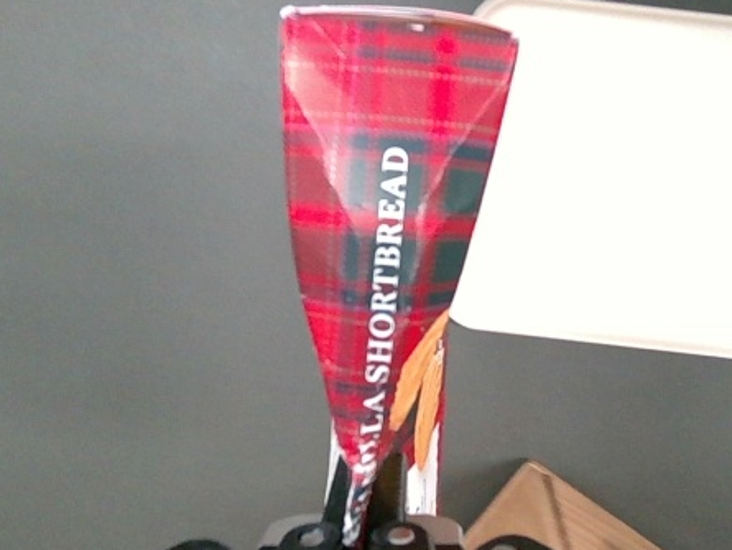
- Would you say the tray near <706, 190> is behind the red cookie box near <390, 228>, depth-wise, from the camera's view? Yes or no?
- Yes.
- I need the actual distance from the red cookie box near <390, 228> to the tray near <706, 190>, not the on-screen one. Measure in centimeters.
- 46.9 cm.
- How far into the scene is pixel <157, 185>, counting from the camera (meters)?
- 0.546 m.
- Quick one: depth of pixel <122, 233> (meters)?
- 0.559 m.
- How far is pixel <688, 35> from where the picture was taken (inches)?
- 18.4 in.
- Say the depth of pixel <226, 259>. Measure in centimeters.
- 55.3 cm.
